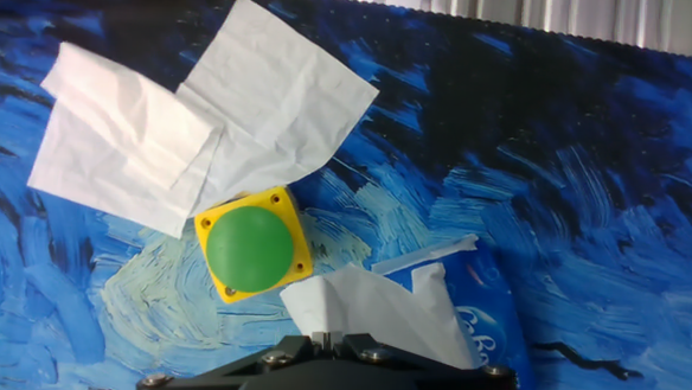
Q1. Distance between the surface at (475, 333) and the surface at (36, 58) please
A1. Roughly 0.419 m.

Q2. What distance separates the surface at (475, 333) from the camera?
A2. Roughly 0.398 m.

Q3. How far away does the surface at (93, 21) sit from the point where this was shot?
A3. Roughly 0.446 m.

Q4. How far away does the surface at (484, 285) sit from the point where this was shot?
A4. Roughly 0.417 m.

